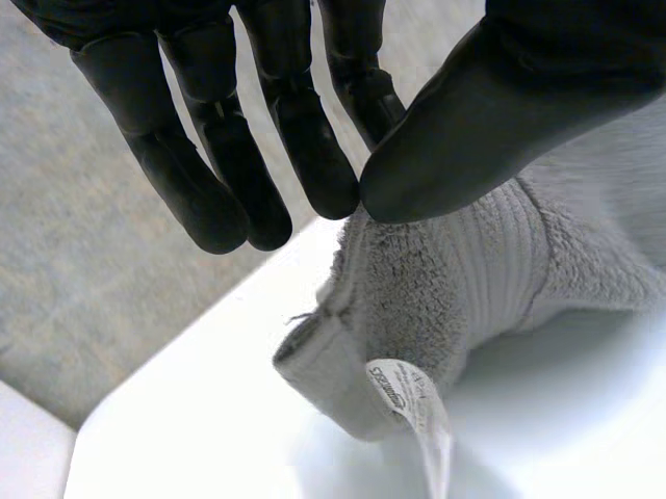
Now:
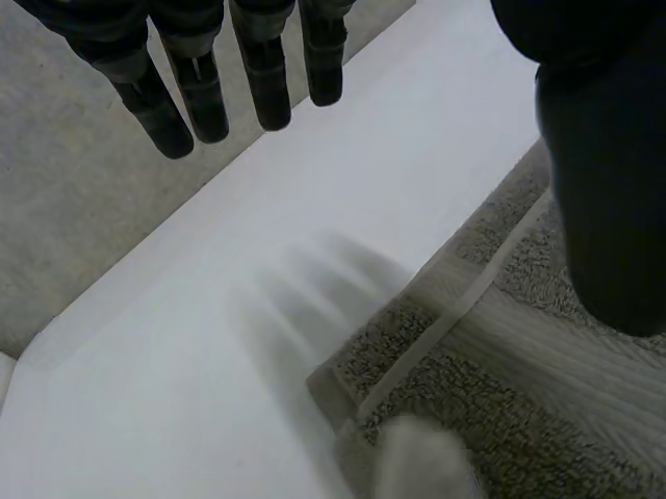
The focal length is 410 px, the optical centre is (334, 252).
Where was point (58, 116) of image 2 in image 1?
[137, 209]
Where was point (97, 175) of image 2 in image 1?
[164, 259]
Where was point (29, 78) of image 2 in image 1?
[118, 178]
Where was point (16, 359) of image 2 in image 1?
[76, 431]
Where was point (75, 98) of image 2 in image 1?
[153, 193]
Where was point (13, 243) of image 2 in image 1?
[85, 321]
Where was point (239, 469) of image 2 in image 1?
out of view
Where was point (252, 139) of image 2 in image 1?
[303, 225]
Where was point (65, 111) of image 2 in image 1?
[143, 204]
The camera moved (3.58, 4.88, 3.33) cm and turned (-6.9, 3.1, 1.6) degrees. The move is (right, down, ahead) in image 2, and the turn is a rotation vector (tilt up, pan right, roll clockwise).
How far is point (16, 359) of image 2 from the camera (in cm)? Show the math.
Match in image 1: (76, 431)
Lens distortion: small
Corrected for the turn = (76, 431) rotated by (6.9, -3.1, -1.6) degrees = (61, 387)
Parallax in x = 61 - 16 = 45 px
Pixels from centre = 61 - 334 = -273 px
Depth = (focal length · move right - pixels from centre · move ahead) / parallax = (410 · 3.58 - (-273) · 3.33) / 45 = (1467.8 - (-909.09)) / 45 = 2376.89 / 45 = 52.8 cm
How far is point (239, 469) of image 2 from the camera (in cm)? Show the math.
Match in image 1: out of view, so can't triangulate
Depth ≈ 19.9 cm
